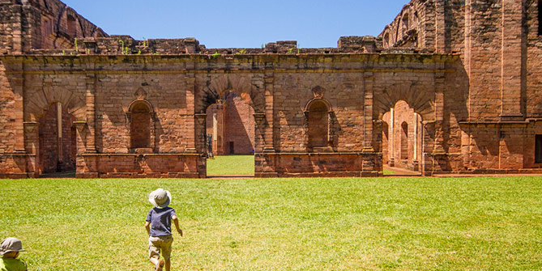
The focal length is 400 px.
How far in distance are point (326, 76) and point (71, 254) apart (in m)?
13.4

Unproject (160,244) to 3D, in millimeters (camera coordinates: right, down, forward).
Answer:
(-1376, 1365, 5028)

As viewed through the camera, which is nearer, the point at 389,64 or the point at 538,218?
the point at 538,218

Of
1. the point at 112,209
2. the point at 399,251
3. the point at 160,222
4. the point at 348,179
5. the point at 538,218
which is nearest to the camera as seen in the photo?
the point at 160,222

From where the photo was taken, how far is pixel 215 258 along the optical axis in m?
6.07

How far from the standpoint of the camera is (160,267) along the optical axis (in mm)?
4982

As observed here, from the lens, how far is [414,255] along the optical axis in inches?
237

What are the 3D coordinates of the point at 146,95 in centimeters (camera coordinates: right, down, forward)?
(-547, -173, 1807)

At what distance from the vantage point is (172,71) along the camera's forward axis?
18.0 m

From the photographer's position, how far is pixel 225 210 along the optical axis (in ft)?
32.1

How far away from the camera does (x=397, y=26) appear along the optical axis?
2322cm

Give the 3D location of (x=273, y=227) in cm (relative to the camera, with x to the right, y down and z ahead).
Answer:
(6, 183, 793)

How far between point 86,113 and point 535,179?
61.0 feet

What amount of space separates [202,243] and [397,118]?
19741mm

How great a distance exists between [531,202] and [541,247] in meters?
4.58

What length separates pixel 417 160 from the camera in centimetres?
2081

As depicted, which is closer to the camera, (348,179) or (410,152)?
(348,179)

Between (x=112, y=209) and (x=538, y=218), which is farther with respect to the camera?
(x=112, y=209)

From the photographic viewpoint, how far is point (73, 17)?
2287 centimetres

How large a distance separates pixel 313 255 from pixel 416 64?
13849mm

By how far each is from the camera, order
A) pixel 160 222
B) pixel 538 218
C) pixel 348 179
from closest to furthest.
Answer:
pixel 160 222 → pixel 538 218 → pixel 348 179

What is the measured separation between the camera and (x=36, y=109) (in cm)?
1820

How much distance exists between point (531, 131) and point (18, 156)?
22.7 m
